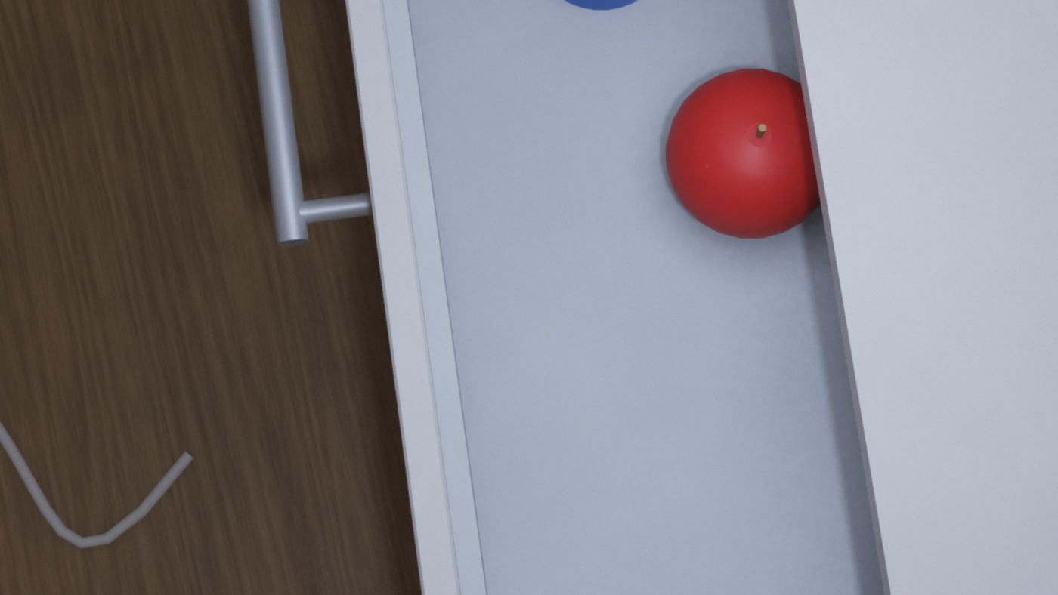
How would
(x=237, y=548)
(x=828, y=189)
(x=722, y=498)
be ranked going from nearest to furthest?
(x=828, y=189), (x=722, y=498), (x=237, y=548)

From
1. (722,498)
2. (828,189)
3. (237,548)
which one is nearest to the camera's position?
(828,189)

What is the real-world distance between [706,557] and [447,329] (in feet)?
0.439

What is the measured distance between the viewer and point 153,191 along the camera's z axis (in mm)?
1150

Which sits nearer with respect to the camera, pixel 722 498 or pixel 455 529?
pixel 455 529

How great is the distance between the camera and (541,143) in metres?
0.827

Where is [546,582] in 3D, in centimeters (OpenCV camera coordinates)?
(0.6, 10.1, 80.0)

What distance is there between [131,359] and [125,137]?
4.51 inches

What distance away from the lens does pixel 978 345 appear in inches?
28.18

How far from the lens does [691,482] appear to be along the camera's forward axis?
0.807m

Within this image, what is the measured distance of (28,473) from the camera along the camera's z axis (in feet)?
3.675

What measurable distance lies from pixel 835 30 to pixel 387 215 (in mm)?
157

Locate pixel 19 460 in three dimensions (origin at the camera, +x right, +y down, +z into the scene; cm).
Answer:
(-25.2, 8.1, 112.1)

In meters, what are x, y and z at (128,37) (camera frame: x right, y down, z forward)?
(-0.206, -0.134, 1.163)

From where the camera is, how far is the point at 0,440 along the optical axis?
44.22 inches

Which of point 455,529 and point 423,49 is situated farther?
point 423,49

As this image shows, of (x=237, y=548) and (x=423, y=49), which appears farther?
(x=237, y=548)

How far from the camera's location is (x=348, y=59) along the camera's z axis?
1162mm

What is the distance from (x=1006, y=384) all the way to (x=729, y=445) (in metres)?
0.126

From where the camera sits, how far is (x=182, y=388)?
3.717ft

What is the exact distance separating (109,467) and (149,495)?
2.6 centimetres

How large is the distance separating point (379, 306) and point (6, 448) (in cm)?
19.8

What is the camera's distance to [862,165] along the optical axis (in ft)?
2.380
